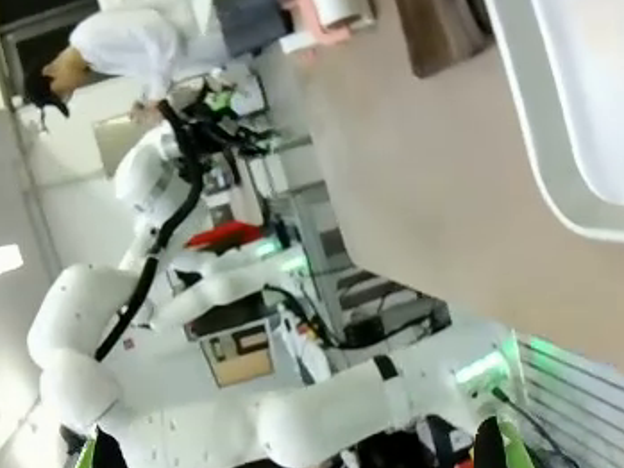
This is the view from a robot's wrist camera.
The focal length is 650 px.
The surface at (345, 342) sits 242.4 cm from the camera.
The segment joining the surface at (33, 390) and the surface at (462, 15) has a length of 442.4 cm.
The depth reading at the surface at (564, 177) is 40.3 cm.
